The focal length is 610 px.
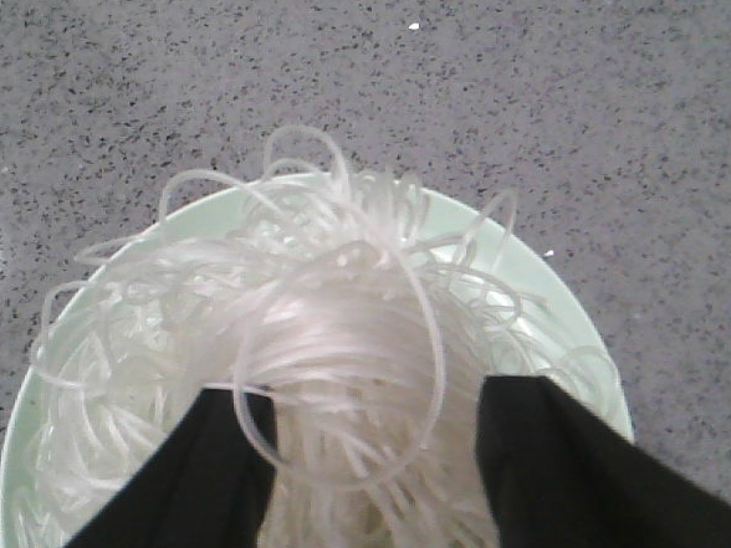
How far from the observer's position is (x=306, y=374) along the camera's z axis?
124mm

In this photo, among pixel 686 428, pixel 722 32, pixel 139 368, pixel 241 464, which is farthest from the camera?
pixel 722 32

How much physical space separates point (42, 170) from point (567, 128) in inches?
8.25

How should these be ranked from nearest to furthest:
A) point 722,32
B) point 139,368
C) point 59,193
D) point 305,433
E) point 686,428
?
point 305,433, point 139,368, point 686,428, point 59,193, point 722,32

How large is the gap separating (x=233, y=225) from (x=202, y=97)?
6.9 cm

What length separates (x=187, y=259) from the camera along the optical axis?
0.16 meters

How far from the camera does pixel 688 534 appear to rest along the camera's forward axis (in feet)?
0.22

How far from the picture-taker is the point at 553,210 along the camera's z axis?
235 mm

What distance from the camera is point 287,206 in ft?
0.52

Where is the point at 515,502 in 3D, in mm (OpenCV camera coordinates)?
(21, 33, 89)

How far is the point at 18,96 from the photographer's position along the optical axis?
0.828 feet

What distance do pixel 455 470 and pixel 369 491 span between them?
0.02 metres

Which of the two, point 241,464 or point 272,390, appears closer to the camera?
point 241,464

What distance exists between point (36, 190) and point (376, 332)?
0.17m

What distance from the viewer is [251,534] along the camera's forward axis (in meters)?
0.09

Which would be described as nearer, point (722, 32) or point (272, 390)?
point (272, 390)

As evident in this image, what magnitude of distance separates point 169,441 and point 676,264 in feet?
0.65

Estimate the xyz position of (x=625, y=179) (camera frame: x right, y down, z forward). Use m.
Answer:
(0.102, -0.037, 0.242)

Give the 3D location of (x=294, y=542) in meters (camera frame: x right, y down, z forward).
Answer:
(-0.014, 0.052, 0.120)

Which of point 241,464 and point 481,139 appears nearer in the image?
point 241,464

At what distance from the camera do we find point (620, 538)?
0.250 feet

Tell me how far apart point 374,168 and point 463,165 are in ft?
0.12

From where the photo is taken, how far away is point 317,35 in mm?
271
